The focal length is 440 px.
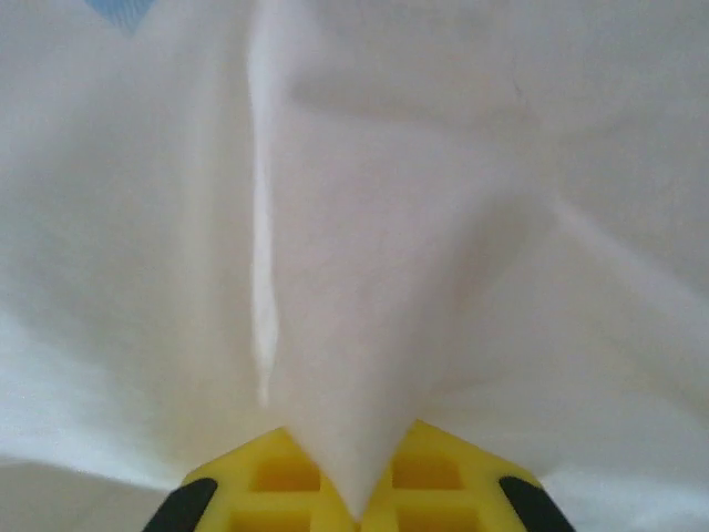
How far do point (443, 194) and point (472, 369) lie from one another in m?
0.10

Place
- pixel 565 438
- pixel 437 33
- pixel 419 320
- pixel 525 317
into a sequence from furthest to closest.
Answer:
pixel 437 33 > pixel 419 320 > pixel 525 317 > pixel 565 438

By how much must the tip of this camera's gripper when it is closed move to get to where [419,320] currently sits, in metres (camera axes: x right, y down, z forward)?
(0.035, -0.008, 0.132)

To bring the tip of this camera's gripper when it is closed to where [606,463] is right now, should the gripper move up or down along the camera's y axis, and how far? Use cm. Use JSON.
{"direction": "down", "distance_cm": 4.2}

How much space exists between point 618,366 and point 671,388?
19 mm

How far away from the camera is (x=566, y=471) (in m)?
0.17

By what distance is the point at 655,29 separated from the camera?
213mm

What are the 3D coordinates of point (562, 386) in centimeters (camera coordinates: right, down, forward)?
(9.1, 5.1, 18.4)

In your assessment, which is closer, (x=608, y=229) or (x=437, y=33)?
(x=608, y=229)

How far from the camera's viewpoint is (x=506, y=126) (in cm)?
23.7

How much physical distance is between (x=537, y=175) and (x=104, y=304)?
28.8 centimetres

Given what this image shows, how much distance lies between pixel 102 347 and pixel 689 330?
1.084 feet

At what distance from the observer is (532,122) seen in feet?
0.76

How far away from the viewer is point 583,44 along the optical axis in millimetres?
230

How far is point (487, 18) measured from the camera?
0.27 meters

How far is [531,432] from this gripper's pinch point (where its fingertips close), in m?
0.12

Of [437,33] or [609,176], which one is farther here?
[437,33]

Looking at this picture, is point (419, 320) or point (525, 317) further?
point (419, 320)

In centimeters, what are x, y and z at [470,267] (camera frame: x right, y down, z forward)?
(6.2, 0.0, 22.2)

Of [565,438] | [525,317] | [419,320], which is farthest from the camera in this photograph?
[419,320]

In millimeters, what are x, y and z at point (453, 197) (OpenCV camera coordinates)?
(57, -38, 238)

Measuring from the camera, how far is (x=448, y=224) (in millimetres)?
234

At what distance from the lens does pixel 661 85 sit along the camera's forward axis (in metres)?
0.20

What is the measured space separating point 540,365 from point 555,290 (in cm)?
3.5

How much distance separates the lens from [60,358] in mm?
297

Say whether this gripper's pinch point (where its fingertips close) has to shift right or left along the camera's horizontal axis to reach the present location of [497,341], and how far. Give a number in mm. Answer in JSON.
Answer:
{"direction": "right", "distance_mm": 68}
